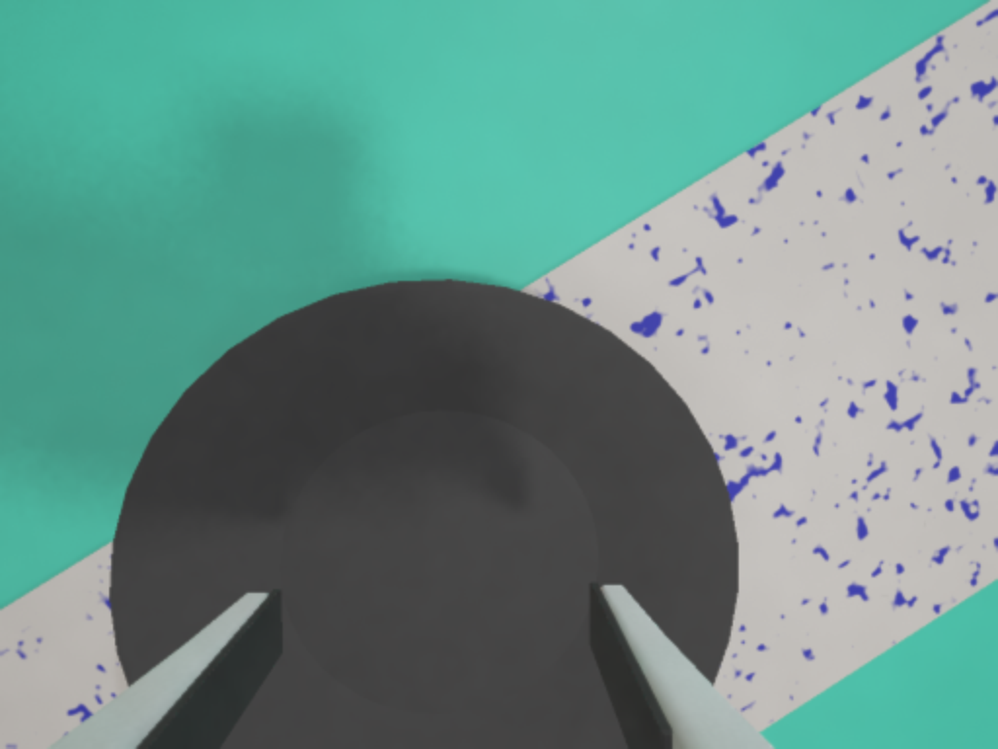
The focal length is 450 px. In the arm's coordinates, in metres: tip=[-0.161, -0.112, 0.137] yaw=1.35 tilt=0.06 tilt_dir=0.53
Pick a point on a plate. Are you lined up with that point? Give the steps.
Plate: pixel (427, 519)
Going straight down, the gripper lands at: (446, 518)
Offset right in the image ≈ -0.006 m
Offset up in the image ≈ 0.001 m
Image right, in the arm's axes = (cos(yaw), sin(yaw)) = (cos(1.35), sin(1.35)) = (0.219, 0.976)
Image up, in the arm's axes = (-sin(yaw), cos(yaw)) = (-0.976, 0.219)
Move = offset right * image right + offset up * image up = -0.006 * (0.219, 0.976) + 0.001 * (-0.976, 0.219) = (-0.002, -0.006) m
Goal = tip + move = (-0.161, -0.112) + (-0.002, -0.006) = (-0.163, -0.118) m
Length of the move = sqrt((-0.002)^2 + (-0.006)^2) = 0.006 m
Lined up (within 0.02 m)? 0.006 < 0.02, so yes
